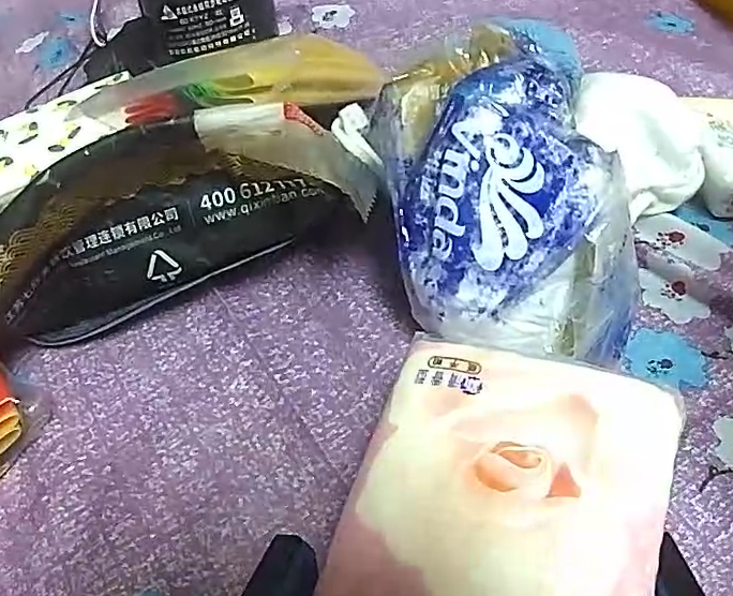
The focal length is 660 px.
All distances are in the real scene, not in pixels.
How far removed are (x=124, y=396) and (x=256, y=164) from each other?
66 millimetres

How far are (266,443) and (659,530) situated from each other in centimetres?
8.7

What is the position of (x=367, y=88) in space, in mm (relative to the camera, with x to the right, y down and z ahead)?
(-1, -65, 199)

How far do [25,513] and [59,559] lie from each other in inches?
0.69

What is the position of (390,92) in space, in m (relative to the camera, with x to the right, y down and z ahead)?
(0.005, -0.048, 0.151)

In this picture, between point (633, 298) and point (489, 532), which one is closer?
point (489, 532)

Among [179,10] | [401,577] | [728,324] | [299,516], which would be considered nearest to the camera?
[401,577]

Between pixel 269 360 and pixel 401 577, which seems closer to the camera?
pixel 401 577

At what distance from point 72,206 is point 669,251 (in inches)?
6.24

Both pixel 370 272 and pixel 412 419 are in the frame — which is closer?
pixel 412 419

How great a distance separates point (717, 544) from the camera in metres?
0.118

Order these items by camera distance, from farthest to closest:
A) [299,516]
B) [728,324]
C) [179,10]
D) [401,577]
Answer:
1. [179,10]
2. [728,324]
3. [299,516]
4. [401,577]

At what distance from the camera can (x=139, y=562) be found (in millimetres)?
130

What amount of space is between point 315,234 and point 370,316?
3.5 centimetres

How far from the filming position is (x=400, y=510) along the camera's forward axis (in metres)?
0.104

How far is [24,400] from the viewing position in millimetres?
161

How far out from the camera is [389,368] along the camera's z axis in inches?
6.18

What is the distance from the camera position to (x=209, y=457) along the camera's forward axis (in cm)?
14.6

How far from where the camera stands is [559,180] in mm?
138

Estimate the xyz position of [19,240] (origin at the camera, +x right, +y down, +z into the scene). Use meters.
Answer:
(-0.084, -0.016, 0.144)

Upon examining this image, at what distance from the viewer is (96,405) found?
0.159 meters

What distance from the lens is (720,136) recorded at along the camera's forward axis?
185 millimetres

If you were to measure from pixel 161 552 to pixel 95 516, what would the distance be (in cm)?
2.0
